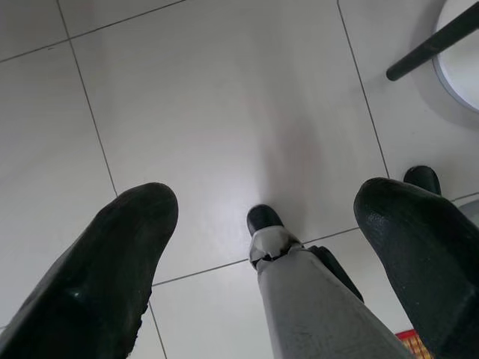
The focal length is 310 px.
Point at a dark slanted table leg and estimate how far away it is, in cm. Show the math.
Position in the image: (430, 43)
Endpoints: (430, 36), (441, 52)
Span in pixels = sqrt((441 - 430)^2 + (52 - 36)^2) = 19 px
Real span: about 2.8 cm
Distance from the camera = focal length * real span / span in pixels = 310 * 2.8 / 19 = 45.7 cm
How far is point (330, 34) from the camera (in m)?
0.634
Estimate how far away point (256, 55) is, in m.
0.634
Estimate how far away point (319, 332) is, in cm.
14.7
